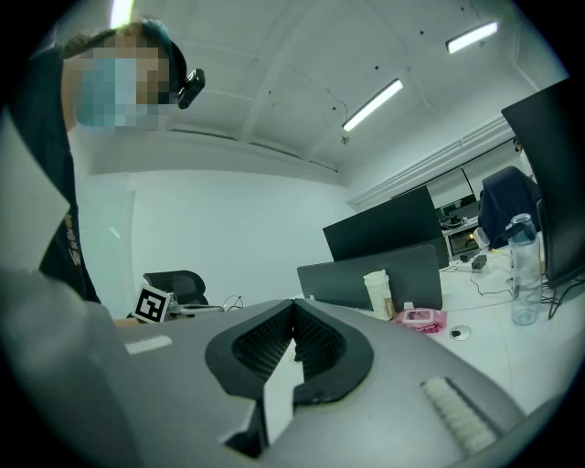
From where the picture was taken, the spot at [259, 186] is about 209.6 cm away.
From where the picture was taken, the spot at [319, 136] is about 262.2 cm away.
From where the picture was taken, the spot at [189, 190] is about 150.6 cm away.
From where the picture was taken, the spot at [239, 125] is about 216.4 cm away.
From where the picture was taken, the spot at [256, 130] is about 234.1 cm away.
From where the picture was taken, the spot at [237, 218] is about 171.7 cm away.
